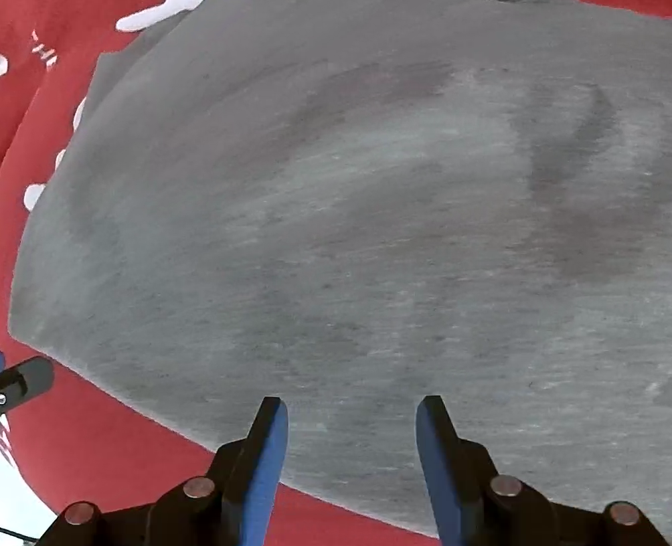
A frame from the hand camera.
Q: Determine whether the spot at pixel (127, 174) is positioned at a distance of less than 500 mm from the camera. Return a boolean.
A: True
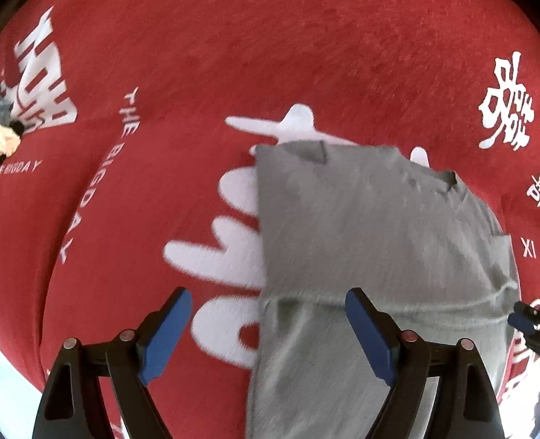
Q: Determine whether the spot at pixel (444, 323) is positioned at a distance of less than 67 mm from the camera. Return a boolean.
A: False
